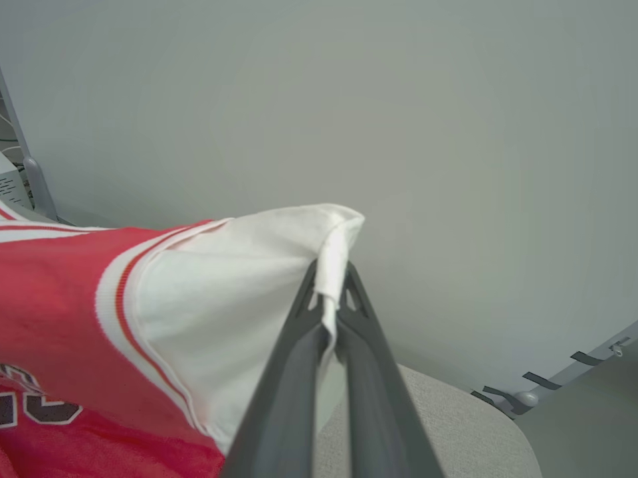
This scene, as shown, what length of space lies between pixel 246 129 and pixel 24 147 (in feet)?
1.983

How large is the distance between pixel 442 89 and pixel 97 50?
0.518m

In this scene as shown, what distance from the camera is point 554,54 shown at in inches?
12.29

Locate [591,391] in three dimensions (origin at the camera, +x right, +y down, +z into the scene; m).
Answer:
(0.875, 0.491, 1.014)

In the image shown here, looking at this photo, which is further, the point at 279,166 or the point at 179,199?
the point at 179,199

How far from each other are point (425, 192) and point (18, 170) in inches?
39.74

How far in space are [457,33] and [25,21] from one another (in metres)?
0.674

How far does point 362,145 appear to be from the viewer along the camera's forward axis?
435 mm

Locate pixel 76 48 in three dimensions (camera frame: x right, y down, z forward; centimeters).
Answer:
(-38.9, -30.6, 50.5)

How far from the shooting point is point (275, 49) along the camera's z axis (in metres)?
0.402

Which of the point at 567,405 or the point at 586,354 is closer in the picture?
the point at 586,354

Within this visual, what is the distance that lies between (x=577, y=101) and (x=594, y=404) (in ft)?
3.603

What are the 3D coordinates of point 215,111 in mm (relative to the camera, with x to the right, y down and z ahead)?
(-154, -190, 481)

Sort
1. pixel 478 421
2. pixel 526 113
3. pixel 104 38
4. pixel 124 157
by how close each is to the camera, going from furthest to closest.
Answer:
pixel 124 157 > pixel 104 38 > pixel 478 421 > pixel 526 113

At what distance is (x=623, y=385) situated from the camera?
106.2 centimetres

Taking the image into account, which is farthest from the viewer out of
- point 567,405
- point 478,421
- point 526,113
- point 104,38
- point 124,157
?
point 567,405

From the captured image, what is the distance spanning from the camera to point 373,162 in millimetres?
443

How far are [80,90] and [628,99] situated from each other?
77.5 cm

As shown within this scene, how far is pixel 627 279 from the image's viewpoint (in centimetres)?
41.8

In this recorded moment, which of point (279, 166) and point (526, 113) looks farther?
point (279, 166)

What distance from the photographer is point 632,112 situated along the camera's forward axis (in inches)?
12.46

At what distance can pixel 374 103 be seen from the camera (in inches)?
15.71

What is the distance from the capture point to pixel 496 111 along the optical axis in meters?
0.360
